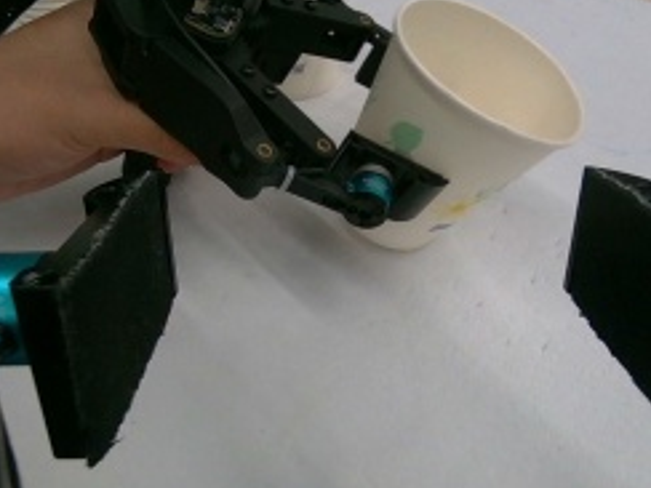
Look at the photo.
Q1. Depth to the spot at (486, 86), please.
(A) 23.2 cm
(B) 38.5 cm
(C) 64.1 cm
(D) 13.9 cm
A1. (A)

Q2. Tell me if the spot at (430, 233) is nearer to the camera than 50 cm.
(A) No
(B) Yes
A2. (B)

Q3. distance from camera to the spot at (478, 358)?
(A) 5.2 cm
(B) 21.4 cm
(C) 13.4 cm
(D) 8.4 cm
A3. (B)

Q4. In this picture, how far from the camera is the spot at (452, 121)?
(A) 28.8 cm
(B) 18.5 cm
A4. (B)

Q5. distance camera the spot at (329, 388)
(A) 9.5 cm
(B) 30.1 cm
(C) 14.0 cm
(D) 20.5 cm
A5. (D)

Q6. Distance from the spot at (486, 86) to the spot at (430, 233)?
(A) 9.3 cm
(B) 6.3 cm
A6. (B)

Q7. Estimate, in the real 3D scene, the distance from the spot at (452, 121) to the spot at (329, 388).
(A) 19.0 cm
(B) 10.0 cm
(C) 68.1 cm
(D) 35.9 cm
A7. (B)

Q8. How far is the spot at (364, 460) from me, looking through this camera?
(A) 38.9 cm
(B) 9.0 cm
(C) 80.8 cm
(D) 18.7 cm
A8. (D)

